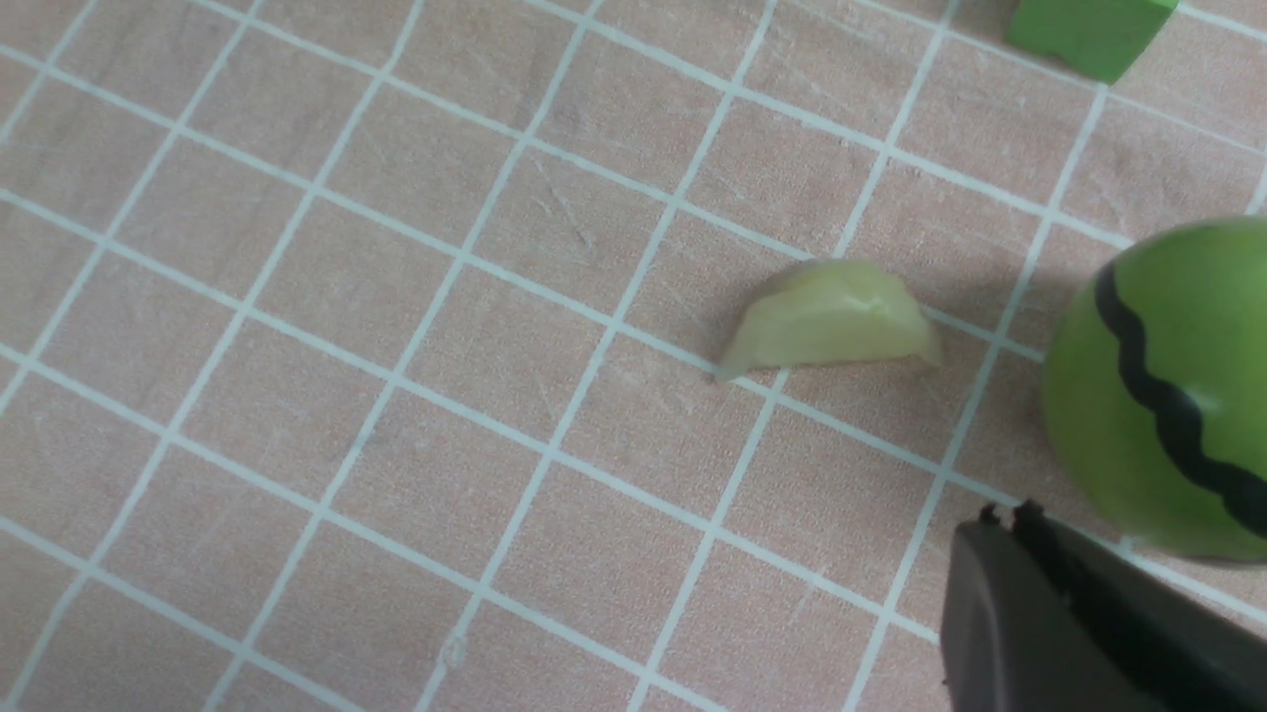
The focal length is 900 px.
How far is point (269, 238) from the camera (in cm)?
26.0
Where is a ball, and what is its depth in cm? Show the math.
Position in the image: (1154, 367)
Edge pixels: (1154, 236), (1154, 546)
Apparent size = 546 - 236 = 310 px
True size ≈ 6.7 cm
Distance = focal length × true size / apparent size = 900 × 6.7 / 310 = 19.5 cm
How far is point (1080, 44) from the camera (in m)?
0.253
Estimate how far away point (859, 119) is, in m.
0.263
